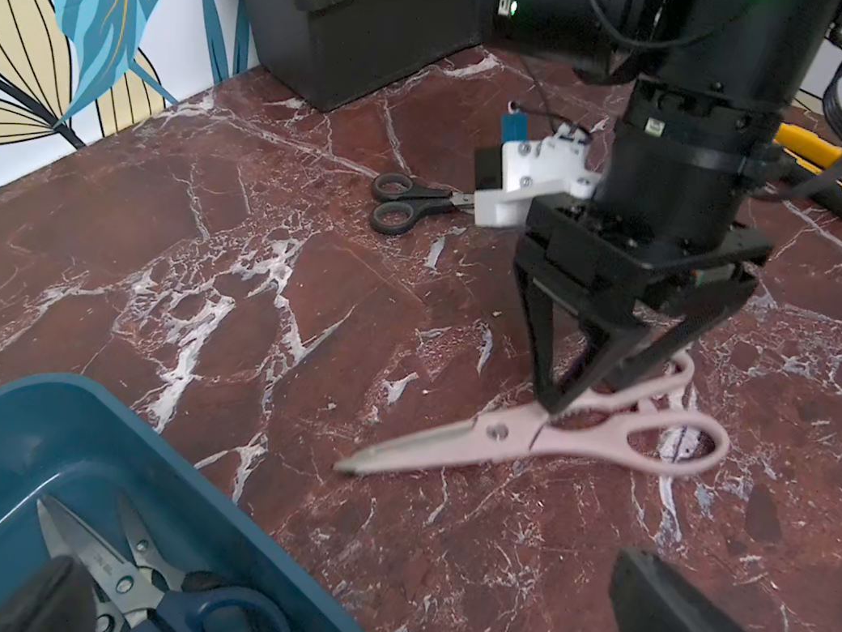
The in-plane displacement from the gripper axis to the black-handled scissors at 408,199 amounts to 4.7 cm right and 6.5 cm down.
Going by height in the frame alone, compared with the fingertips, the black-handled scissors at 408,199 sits higher.
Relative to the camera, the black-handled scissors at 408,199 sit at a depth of 43.5 cm.
